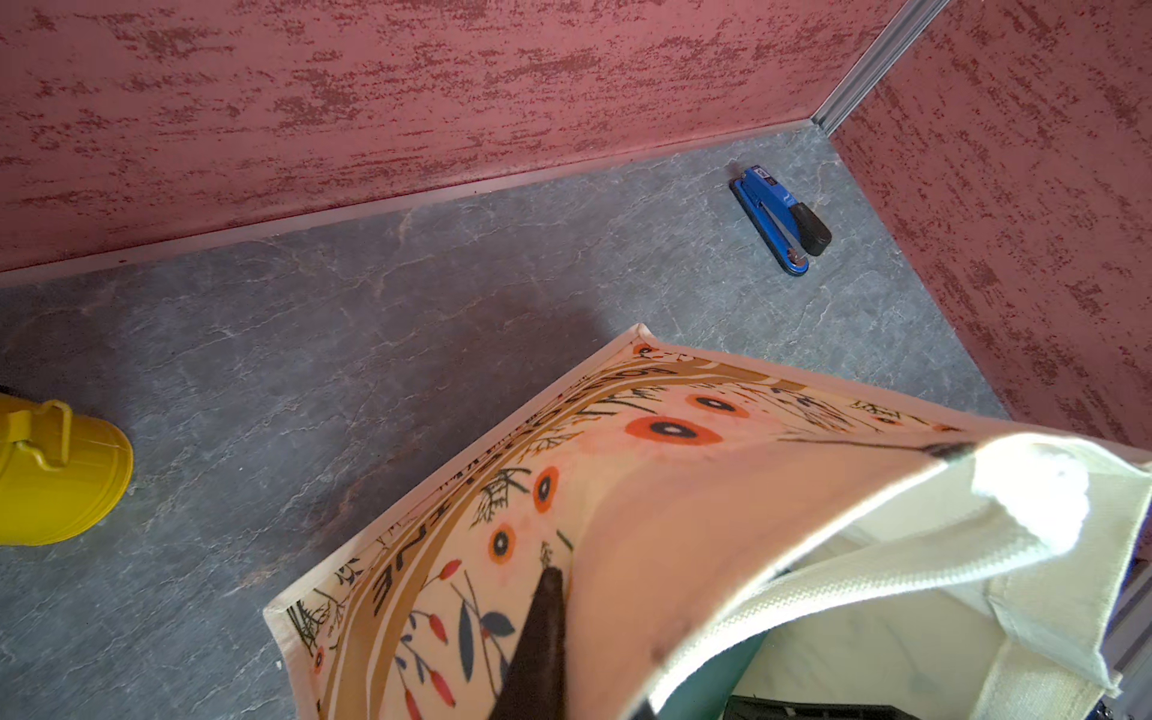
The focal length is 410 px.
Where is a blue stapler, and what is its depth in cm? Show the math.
Position in the image: (794, 233)
Opposite edges: (746, 170), (811, 256)
Span in the image = √((811 − 746)² + (256 − 170)²) = 108 px
Physical span ≈ 14.2 cm
Distance from the camera = focal length × physical span ÷ span in the image = 410 × 14.2 ÷ 108 = 53.9 cm
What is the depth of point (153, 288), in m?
0.382
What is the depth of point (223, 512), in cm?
33.6
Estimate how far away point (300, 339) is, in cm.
39.5
